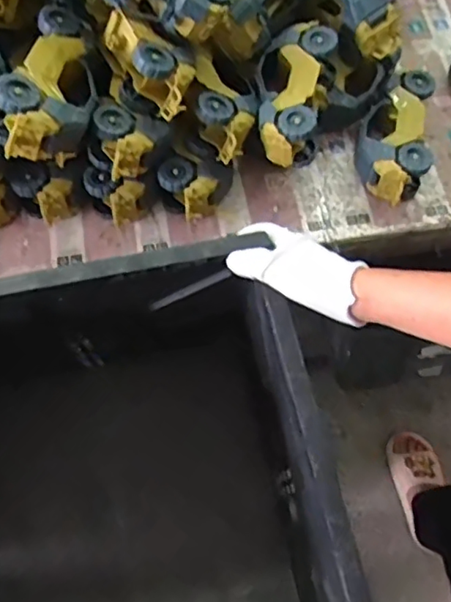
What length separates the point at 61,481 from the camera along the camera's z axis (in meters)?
0.716

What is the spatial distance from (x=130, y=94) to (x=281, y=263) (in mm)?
231

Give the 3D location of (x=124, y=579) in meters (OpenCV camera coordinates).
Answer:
(-0.119, 0.327, 0.697)

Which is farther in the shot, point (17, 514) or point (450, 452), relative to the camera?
point (450, 452)

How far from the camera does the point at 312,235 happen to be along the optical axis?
66.8 cm

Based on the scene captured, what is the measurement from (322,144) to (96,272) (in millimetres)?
341

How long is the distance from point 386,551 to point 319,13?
1.020 m

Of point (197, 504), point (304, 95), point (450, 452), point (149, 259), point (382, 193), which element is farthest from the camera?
point (450, 452)

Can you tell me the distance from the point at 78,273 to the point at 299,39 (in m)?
0.343

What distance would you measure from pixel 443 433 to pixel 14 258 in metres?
0.987

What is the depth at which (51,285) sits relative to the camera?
20.54 inches

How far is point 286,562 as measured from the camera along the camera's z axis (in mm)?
709

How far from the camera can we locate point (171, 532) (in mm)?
718

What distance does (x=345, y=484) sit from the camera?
123.9cm

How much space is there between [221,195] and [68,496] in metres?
0.402

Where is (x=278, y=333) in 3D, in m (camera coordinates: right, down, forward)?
(0.046, 0.028, 0.508)

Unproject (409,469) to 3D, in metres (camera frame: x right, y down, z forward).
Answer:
(0.370, 0.337, 1.170)

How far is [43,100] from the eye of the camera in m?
0.532

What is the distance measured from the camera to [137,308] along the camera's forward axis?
0.717m

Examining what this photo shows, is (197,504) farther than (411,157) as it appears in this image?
Yes

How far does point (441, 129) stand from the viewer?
2.319 ft

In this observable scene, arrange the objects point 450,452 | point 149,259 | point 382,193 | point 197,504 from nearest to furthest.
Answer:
point 149,259 → point 382,193 → point 197,504 → point 450,452
